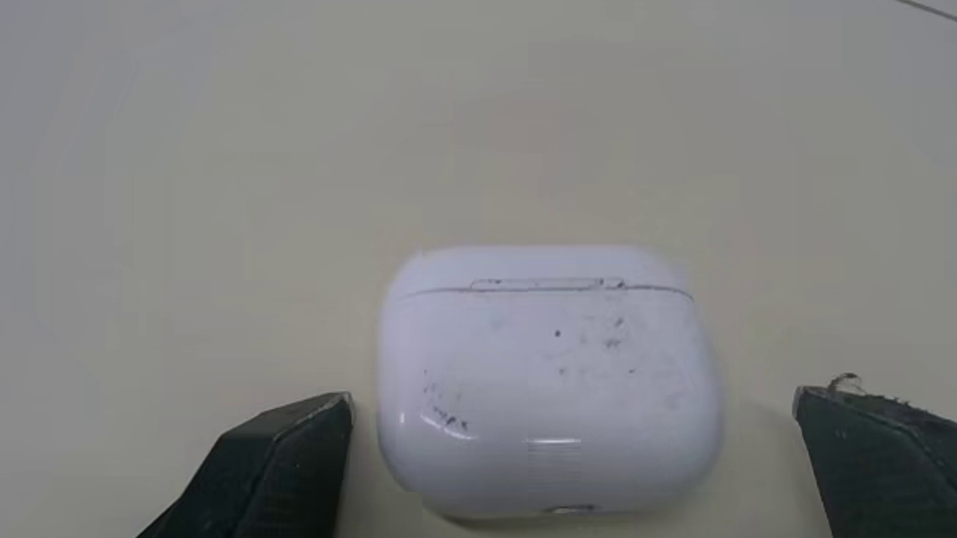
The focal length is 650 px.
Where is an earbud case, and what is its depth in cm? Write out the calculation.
Location: (551, 380)
Endpoints: (377, 383), (720, 383)
Size in pixels = 720 - 377 = 343 px
Real size ~ 4.8 cm
Depth = focal length * real size / size in pixels = 650 * 4.8 / 343 = 9.1 cm
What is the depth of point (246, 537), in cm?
6.4
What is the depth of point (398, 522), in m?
0.097
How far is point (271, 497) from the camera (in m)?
0.069
